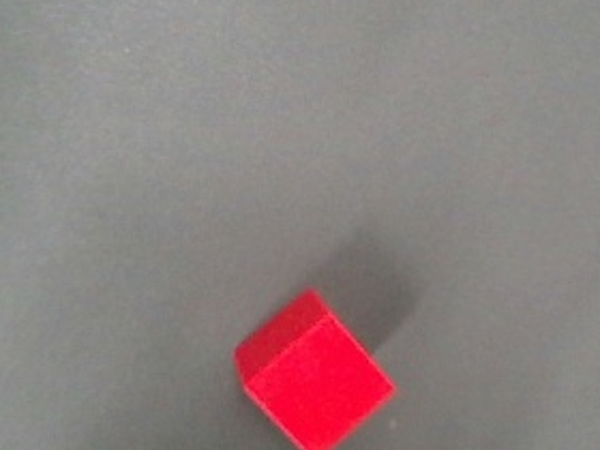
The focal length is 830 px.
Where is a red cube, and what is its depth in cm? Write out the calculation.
Position in the image: (307, 369)
Edges: (267, 413), (354, 340)
Apparent size = √((354 - 267)² + (413 - 340)²) = 114 px
True size ≈ 3.4 cm
Depth = focal length × true size / apparent size = 830 × 3.4 / 114 = 24.8 cm
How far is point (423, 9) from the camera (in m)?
0.28
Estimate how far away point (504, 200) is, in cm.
29.7
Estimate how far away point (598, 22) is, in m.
0.29
